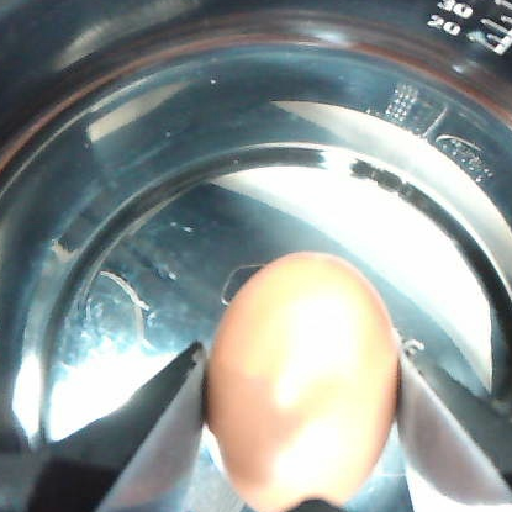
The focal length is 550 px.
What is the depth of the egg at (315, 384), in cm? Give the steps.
Actual size ~ 4.2 cm
Edges: (206, 384), (397, 384)
Size in the image = 397 - 206 = 191 px
Depth = focal length * actual size / size in the image = 550 * 4.2 / 191 = 12.1 cm
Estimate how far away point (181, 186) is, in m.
0.164
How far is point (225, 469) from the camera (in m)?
0.120
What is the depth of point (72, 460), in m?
0.080
